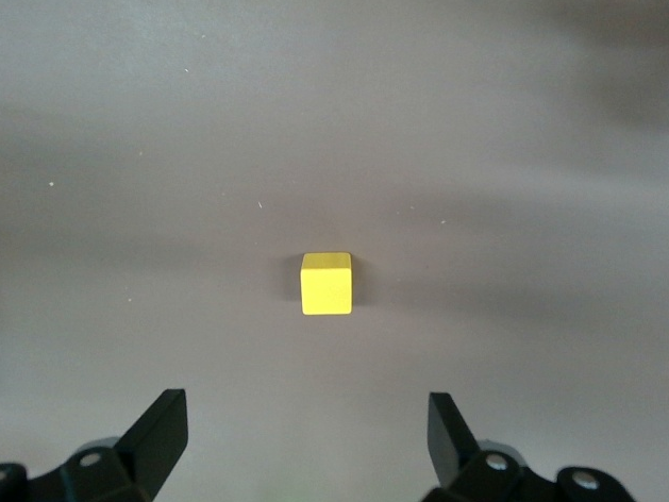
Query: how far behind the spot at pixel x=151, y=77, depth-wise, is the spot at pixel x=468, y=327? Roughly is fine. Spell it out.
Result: Seven centimetres
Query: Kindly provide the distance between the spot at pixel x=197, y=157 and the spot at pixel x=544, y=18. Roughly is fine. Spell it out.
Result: Thirty-five centimetres
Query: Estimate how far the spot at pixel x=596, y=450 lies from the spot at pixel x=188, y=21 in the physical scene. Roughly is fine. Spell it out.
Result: Sixty-seven centimetres
